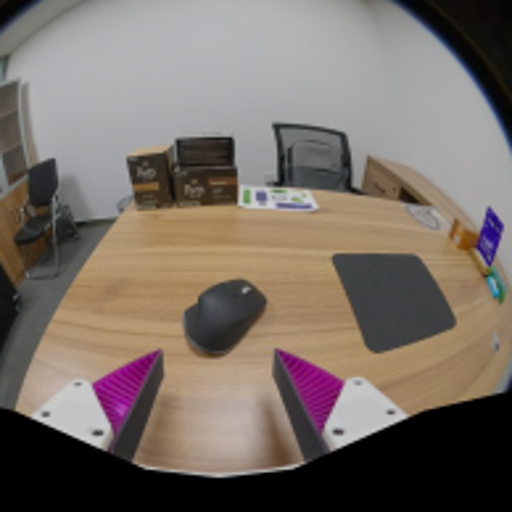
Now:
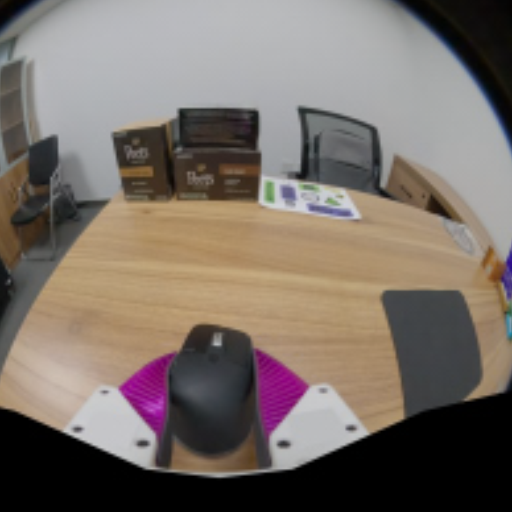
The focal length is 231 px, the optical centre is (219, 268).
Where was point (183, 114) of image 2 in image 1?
[179, 143]
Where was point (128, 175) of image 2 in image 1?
[139, 190]
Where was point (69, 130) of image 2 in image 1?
[67, 153]
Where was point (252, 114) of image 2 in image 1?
[228, 140]
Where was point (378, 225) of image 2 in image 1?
[335, 213]
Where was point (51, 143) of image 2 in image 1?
[49, 166]
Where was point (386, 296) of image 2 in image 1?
[336, 257]
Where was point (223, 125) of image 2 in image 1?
[208, 149]
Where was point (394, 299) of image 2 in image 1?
[343, 259]
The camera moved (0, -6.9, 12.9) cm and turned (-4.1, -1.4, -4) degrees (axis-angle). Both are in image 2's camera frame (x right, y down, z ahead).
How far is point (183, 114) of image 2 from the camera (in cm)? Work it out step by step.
Same point in image 1: (179, 143)
Lens distortion: too large to triangulate
Estimated depth ≈ 30.9 cm
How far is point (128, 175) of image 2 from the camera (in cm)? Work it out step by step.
Same point in image 1: (139, 190)
Lens distortion: too large to triangulate
Estimated depth ≈ 37.4 cm
